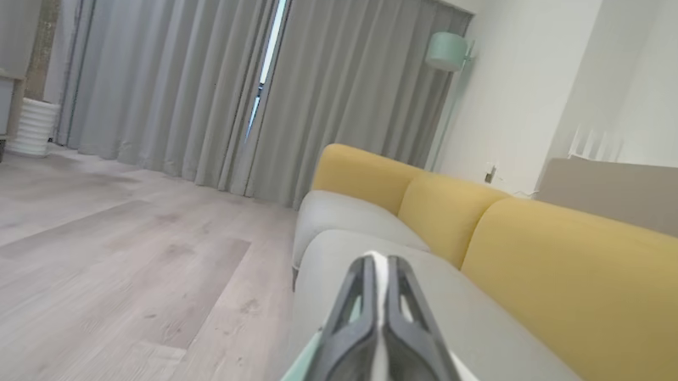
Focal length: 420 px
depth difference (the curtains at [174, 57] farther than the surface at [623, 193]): 209 centimetres.
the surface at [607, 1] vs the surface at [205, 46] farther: The surface at [205, 46].
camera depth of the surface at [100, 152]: 340 centimetres.
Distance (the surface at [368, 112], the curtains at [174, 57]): 155 centimetres.
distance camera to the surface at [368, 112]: 356 centimetres.
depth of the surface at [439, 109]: 361 centimetres.
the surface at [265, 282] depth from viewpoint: 174 centimetres.
